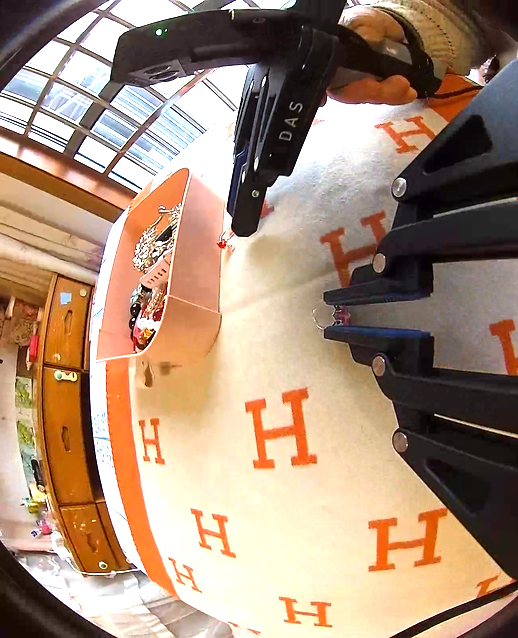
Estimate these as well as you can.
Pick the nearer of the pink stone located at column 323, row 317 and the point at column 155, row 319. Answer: The pink stone located at column 323, row 317.
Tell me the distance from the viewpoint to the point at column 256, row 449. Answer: 139 millimetres.
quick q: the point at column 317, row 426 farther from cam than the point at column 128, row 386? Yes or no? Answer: No.
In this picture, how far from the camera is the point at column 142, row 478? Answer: 199 millimetres.
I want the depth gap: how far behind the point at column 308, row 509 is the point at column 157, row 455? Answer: 78 millimetres.
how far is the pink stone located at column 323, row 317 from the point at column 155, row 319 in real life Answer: 130 millimetres.
